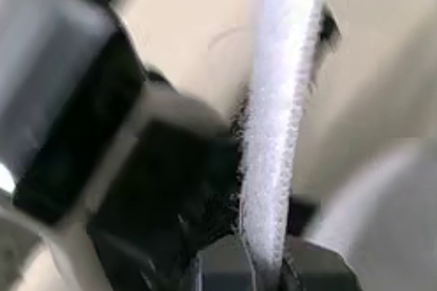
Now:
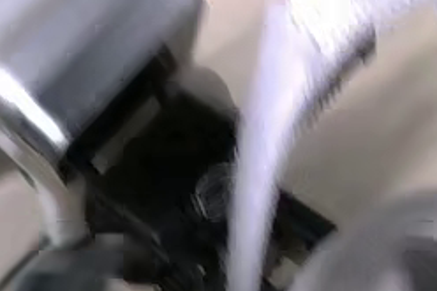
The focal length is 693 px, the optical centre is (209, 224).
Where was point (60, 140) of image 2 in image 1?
[10, 183]
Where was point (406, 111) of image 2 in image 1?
[415, 86]
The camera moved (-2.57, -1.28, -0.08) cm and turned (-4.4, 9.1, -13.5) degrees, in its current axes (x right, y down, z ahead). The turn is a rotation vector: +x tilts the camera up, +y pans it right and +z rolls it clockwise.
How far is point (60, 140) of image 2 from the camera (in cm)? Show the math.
Match in image 1: (10, 183)
Lens distortion: small
Without the rotation = (10, 183) rotated by (4.4, -9.1, 13.5) degrees = (-95, 63)
Shift in x = -95 − 60 = -155 px
Pixels from centre = -95 − 209 = -304 px
Depth = (focal length × move right − pixels from centre × move ahead) / shift = (693 × (-2.57) − (-304) × (-0.08)) / (-155) = (-1781.01 − 24.32) / (-155) = -1805.33 / (-155) = 11.6 cm
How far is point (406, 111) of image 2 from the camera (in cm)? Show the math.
Match in image 1: (415, 86)
Lens distortion: small
Without the rotation = (415, 86) rotated by (4.4, -9.1, 13.5) degrees = (335, 75)
Shift in x = 335 − 406 = -71 px
Pixels from centre = 335 − 209 = 126 px
Depth = (focal length × move right − pixels from centre × move ahead) / shift = (693 × (-2.57) − 126 × (-0.08)) / (-71) = (-1781.01 − (-10.08)) / (-71) = -1770.93 / (-71) = 24.9 cm
